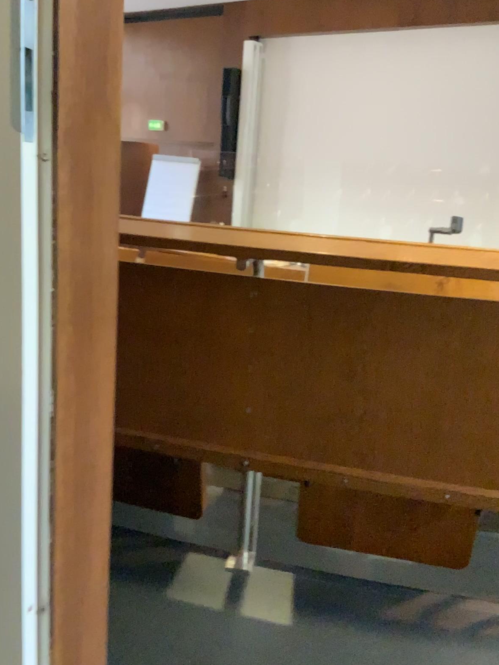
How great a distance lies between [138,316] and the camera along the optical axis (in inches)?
59.5

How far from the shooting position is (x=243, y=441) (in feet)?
5.03

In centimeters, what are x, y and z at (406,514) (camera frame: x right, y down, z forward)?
(37, 43, 161)

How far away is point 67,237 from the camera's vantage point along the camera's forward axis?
547mm

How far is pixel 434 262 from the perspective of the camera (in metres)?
1.20

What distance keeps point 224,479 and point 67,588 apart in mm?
1338

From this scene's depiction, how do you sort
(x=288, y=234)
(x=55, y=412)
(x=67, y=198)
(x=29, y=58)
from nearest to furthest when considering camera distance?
(x=29, y=58), (x=67, y=198), (x=55, y=412), (x=288, y=234)

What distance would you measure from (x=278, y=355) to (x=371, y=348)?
0.19 m

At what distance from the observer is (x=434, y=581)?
2003mm

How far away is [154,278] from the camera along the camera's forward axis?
147cm

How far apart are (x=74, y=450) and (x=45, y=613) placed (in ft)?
0.49

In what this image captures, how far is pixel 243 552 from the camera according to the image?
1.63 meters

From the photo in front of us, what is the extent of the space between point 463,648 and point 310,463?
468 millimetres

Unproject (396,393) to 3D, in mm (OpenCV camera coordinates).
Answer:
(305, 126, 1423)

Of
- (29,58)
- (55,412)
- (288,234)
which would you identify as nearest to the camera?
(29,58)

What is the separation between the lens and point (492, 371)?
1.37m

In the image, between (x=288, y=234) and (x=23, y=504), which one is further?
(x=288, y=234)

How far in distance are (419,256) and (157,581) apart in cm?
90

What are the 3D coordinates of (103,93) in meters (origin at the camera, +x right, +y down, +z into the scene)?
(-0.12, -0.20, 0.55)

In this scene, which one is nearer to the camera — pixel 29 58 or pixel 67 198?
pixel 29 58

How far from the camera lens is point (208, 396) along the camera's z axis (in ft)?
5.01

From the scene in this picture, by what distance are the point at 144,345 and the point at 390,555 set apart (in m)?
0.80

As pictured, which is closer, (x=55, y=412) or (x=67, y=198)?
(x=67, y=198)
